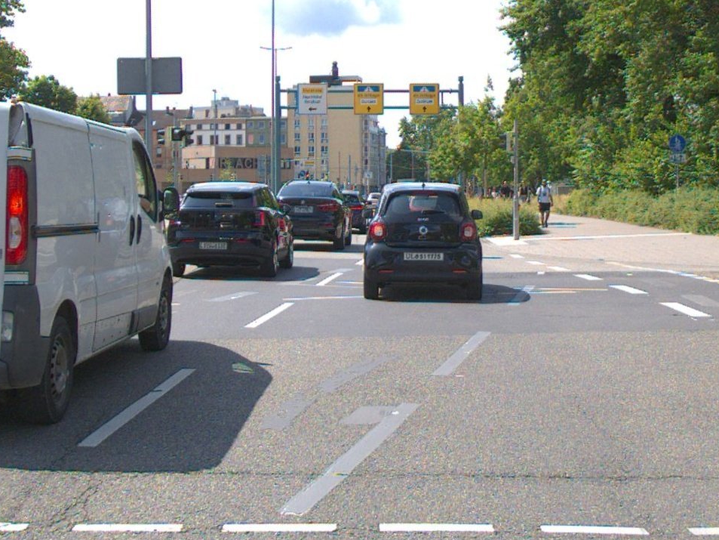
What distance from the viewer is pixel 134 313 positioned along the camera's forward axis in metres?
9.89

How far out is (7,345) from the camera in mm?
6728

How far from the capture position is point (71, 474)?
21.5 feet

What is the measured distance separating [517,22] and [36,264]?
51.5 m

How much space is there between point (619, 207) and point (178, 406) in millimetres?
43339

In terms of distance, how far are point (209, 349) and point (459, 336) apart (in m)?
2.65

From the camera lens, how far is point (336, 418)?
806cm

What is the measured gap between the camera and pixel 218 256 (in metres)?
19.8

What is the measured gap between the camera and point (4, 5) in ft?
218

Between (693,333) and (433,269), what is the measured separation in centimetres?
427

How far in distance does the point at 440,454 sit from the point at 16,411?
96.4 inches

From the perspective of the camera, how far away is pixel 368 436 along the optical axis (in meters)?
7.49

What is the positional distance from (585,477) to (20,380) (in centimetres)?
317

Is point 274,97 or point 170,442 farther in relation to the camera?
point 274,97

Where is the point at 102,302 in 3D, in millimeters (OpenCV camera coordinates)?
(-1819, 214, 8715)

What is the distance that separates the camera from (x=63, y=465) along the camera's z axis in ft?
22.2

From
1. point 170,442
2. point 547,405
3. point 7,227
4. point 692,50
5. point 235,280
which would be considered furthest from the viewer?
point 692,50

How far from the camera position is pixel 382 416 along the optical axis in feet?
26.6

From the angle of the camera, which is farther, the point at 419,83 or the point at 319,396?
the point at 419,83

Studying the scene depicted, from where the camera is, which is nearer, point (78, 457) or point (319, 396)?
point (78, 457)

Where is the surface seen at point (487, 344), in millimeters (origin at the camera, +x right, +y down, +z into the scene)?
(1229, 673, 11677)

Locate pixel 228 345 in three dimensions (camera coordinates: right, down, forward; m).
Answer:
(-1.22, 0.67, 11.46)

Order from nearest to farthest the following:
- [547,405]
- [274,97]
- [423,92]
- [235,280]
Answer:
[547,405] < [235,280] < [274,97] < [423,92]
